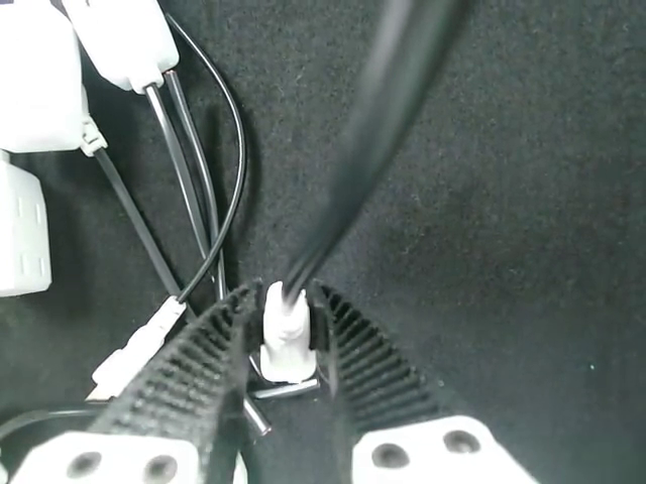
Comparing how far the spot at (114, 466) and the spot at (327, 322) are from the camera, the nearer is the spot at (114, 466).
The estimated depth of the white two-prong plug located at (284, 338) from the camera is 11.9 cm.
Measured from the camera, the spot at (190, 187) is 17.5 cm away.
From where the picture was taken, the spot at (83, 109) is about 17.4 cm away.
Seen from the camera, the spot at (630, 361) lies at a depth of 16.4 cm.
